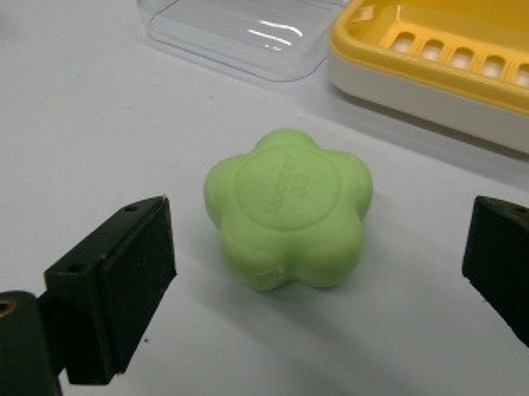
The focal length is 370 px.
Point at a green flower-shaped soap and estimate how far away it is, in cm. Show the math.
Location: (288, 192)
Endpoints: (209, 213), (369, 204)
Size in the image = √((369 − 209)² + (213 − 204)²) = 160 px
True size ≈ 6.0 cm
Distance = focal length × true size ÷ size in the image = 370 × 6.0 ÷ 160 = 13.9 cm
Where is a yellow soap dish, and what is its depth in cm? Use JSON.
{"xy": [501, 67], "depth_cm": 20.4}
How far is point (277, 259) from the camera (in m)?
0.12
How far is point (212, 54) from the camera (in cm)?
23.3
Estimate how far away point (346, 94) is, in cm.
20.7
